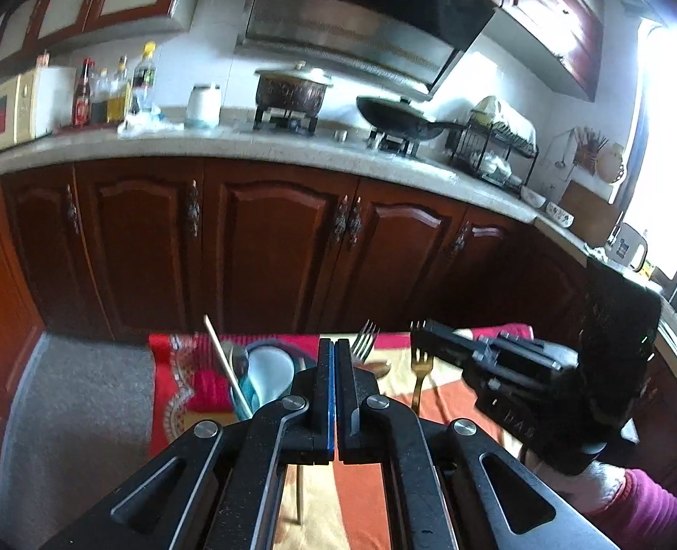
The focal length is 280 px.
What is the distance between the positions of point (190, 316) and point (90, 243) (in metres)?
0.426

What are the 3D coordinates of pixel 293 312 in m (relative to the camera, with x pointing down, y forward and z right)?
(0.130, 0.949, -0.154)

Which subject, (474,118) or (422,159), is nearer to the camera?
(422,159)

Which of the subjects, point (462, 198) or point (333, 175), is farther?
point (462, 198)

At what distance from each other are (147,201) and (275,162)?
1.167 ft

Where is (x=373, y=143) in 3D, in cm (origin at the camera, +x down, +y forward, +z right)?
(-45.5, 89.0, 12.2)

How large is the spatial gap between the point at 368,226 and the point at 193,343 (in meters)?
0.587

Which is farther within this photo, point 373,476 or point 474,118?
point 474,118

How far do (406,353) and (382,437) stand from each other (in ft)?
1.474

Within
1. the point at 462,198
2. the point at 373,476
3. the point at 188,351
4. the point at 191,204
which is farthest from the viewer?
the point at 462,198

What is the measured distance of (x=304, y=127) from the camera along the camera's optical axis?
2.871 ft

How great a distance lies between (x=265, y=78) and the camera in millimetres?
665

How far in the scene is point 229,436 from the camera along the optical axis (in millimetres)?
64

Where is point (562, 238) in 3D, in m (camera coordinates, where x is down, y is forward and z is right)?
(-0.143, 0.809, 0.857)

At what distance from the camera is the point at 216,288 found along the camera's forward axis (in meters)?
0.812

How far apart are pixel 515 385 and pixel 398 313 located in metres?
0.973

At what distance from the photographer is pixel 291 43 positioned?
2.685 feet

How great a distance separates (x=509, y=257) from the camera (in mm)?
1057

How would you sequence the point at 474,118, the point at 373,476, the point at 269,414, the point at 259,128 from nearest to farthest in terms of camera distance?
1. the point at 269,414
2. the point at 373,476
3. the point at 259,128
4. the point at 474,118

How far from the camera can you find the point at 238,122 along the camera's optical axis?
81.3cm

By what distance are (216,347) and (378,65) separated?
124.2 cm

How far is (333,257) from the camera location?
851mm

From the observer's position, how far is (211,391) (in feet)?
1.214
